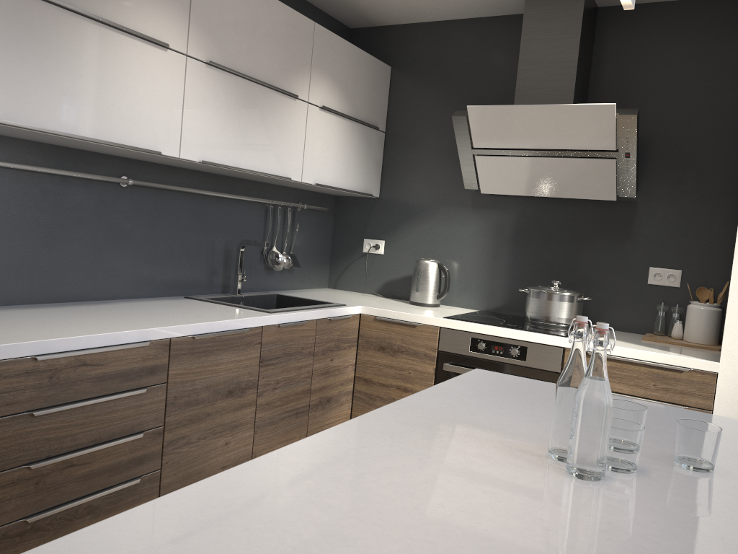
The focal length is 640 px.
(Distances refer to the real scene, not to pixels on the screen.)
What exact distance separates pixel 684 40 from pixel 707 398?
1.74 m

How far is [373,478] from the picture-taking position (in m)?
1.01

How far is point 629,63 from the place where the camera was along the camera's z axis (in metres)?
3.23

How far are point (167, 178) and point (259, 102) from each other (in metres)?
0.54

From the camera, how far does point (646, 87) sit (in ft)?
10.5

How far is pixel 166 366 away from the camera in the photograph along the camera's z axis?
2.20 metres

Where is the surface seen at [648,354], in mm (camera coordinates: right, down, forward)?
(1164, 322, 2656)

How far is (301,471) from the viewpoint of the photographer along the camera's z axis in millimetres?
1008

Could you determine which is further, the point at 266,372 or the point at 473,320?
the point at 473,320

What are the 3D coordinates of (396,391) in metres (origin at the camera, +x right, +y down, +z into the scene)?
(0.14, 0.58, 3.24)

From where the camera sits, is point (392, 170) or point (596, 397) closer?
point (596, 397)

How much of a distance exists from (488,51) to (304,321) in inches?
74.5

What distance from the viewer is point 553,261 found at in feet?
11.3

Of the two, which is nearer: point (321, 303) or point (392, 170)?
point (321, 303)

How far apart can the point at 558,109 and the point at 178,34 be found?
1732 mm

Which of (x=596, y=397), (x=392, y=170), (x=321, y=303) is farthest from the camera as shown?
(x=392, y=170)

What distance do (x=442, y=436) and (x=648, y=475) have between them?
1.24ft

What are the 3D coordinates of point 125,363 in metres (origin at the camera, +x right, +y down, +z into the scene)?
(-0.78, 0.28, 2.04)

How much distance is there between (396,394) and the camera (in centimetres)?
324

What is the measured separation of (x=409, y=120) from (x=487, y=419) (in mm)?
2739

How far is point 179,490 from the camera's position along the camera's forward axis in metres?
0.89

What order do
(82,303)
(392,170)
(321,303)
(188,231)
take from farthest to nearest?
(392,170)
(321,303)
(188,231)
(82,303)

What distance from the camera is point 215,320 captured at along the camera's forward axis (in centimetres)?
241
